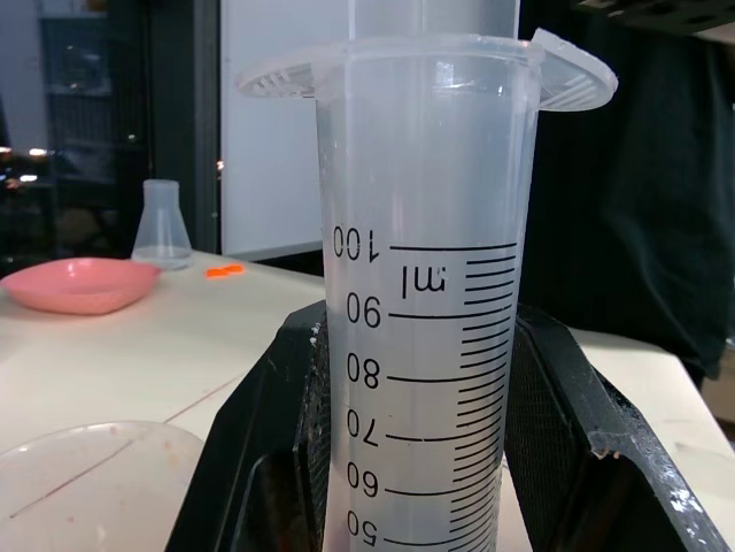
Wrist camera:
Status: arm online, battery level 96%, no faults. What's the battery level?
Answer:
96%
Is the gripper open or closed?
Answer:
Closed around a syringe
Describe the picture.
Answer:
A clear plastic syringe with black ml markings is seen up close between black gripper fingers, with a pale table, a pink dish and a flask behind it.
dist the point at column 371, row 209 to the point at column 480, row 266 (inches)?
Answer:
0.7 inches
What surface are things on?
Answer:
They are on a pale, off-white tabletop.
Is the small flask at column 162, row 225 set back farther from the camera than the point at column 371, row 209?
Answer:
yes
